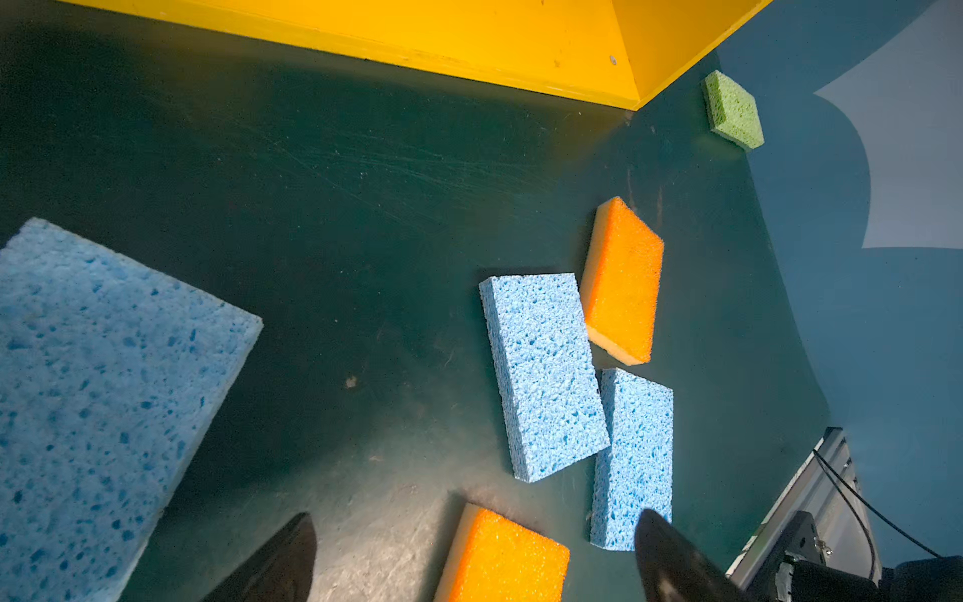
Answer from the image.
Tapping the light blue sponge at (633, 467) on its right edge sends it which way, toward the centre or away from the centre of the image?
Answer: Toward the centre
In pixel coordinates with the origin at the top-left and y increasing downward, which has the larger y value: the green sponge at (730, 103) or the light blue sponge at (633, 467)?
Answer: The light blue sponge
Sorting items by how far they are from the camera, closest first, does the light blue sponge at (633, 467) come after the green sponge at (730, 103)?
Answer: No
If a scanner read this picture from top to bottom, which of the green sponge at (730, 103) or the orange sponge at (623, 264) would get scanned first?
Answer: The green sponge
